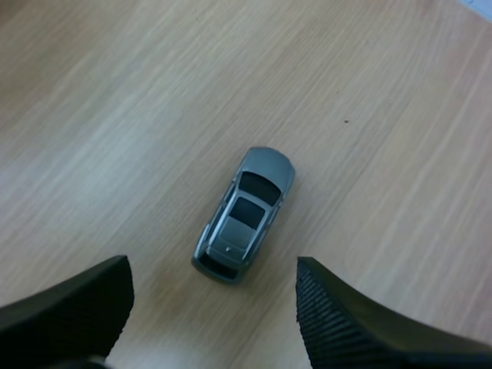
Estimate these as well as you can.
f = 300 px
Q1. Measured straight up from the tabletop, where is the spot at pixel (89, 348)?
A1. 5.2 centimeters.

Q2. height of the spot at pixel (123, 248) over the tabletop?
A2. 0.0 centimeters.

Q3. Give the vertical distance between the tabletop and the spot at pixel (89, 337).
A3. 5.3 centimeters.

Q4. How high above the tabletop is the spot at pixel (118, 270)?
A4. 3.8 centimeters.

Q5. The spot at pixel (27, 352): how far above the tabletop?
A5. 7.6 centimeters.

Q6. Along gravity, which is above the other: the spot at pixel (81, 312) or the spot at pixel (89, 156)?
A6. The spot at pixel (81, 312).

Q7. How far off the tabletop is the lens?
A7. 14.9 centimeters.

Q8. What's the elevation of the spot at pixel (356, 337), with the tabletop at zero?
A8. 7.9 centimeters.

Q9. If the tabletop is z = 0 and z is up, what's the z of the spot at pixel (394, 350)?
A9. 9.2 centimeters.

